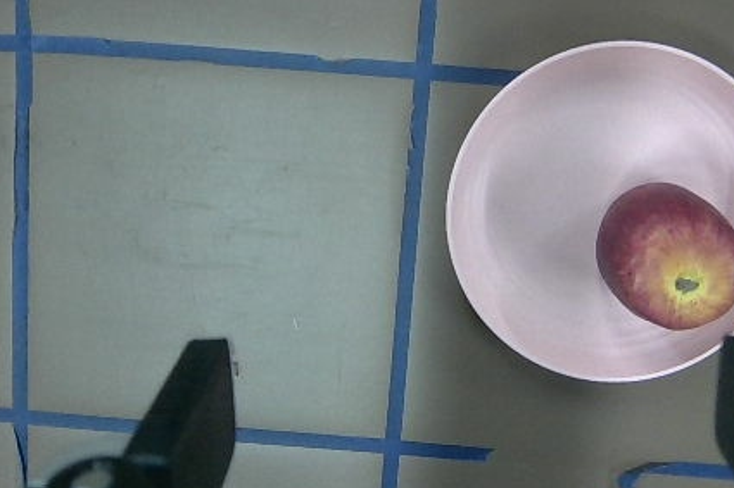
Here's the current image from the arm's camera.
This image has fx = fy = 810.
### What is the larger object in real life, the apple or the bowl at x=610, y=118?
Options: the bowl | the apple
the bowl

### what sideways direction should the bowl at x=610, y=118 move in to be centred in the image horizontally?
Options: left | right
left

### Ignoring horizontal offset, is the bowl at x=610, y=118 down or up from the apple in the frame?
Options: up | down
up

